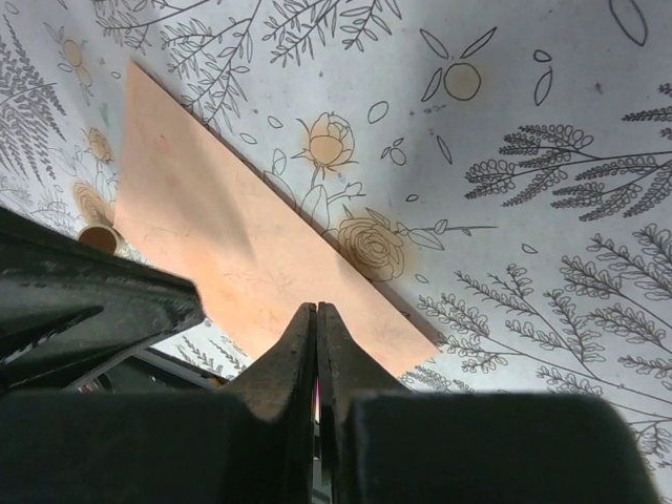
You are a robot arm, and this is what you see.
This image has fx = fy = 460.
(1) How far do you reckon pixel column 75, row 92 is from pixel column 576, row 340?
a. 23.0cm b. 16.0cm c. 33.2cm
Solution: a
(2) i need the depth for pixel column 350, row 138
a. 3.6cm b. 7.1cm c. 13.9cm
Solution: c
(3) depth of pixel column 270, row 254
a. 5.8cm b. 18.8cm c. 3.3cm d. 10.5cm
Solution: b
